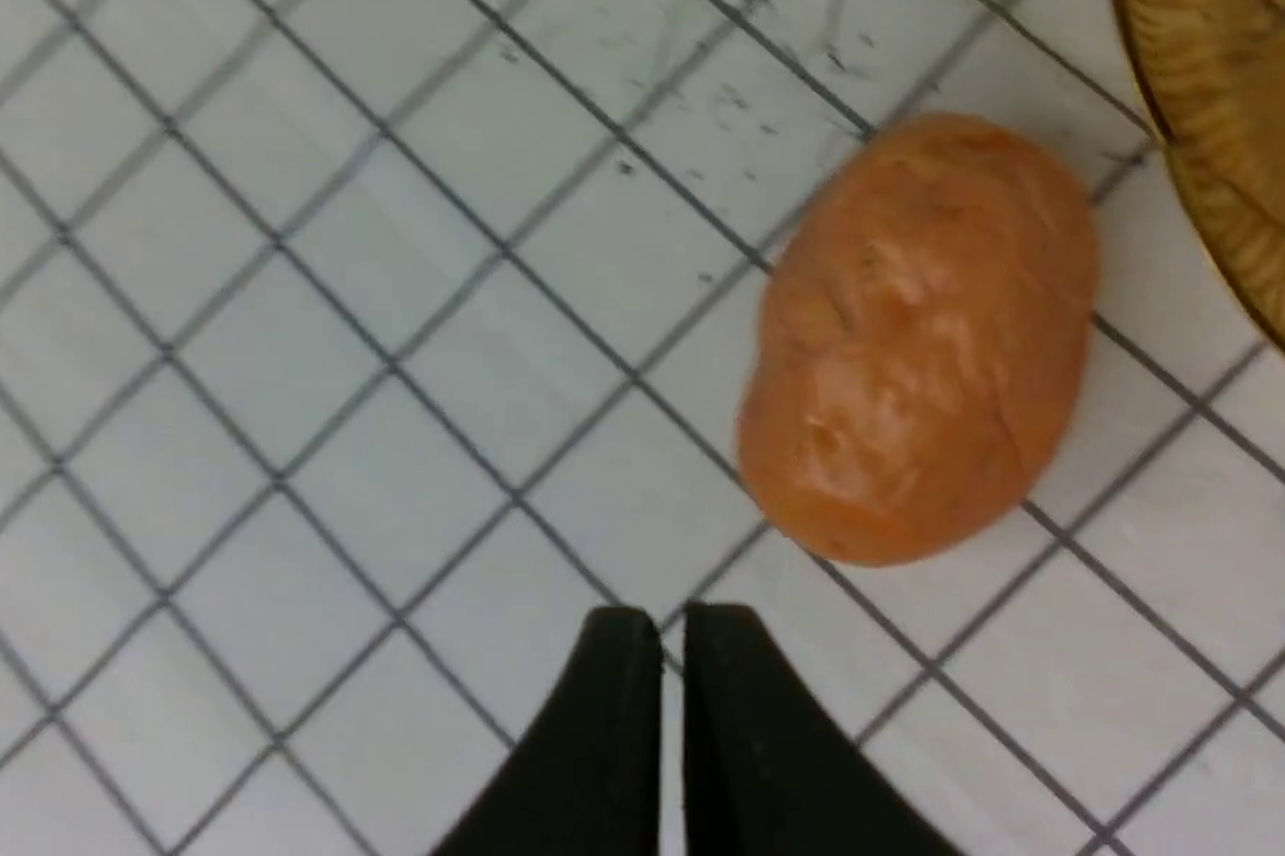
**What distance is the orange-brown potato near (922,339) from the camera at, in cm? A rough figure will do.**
24 centimeters, roughly.

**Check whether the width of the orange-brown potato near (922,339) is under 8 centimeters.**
yep

